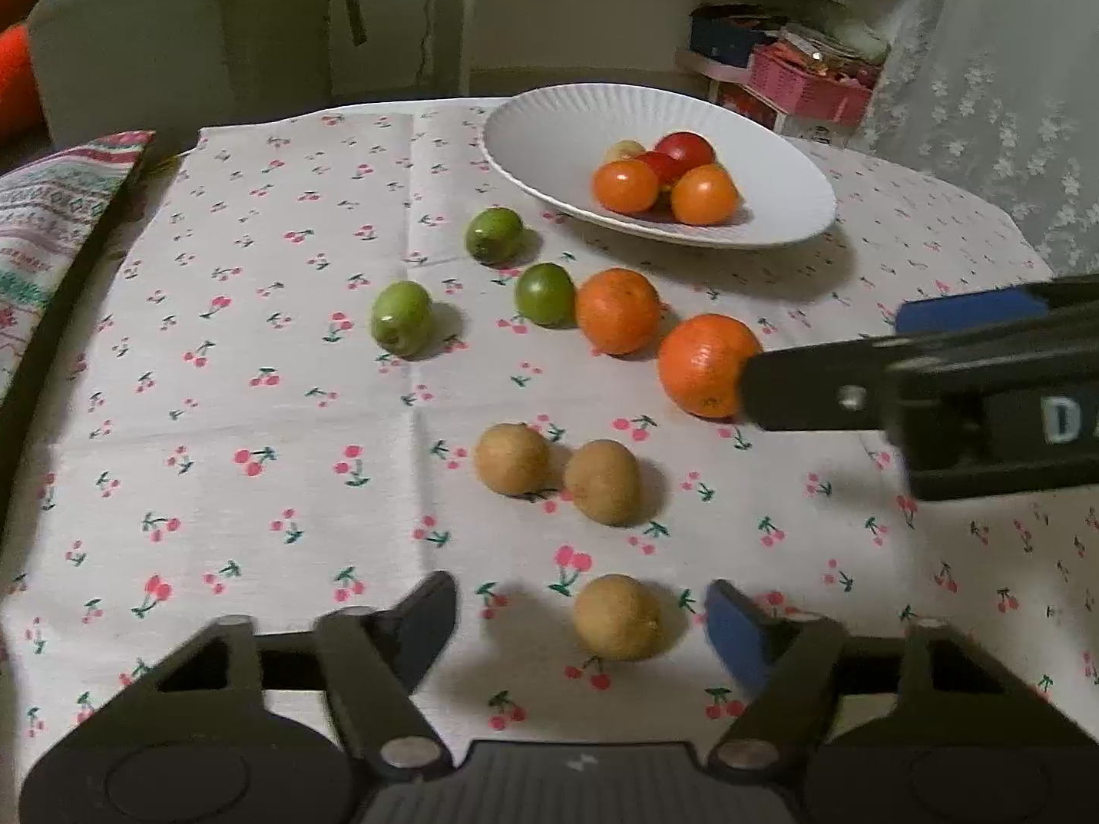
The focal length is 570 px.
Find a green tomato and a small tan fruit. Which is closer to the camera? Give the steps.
Green tomato: at (544, 291), depth: about 24.1 cm
Small tan fruit: at (617, 620), depth: about 15.9 cm
Depths: 15.9 < 24.1
Closer: small tan fruit
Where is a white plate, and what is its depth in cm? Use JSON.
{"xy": [544, 139], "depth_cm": 31.5}
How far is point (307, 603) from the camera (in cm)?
16.8
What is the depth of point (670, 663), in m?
0.173
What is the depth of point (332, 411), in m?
0.212
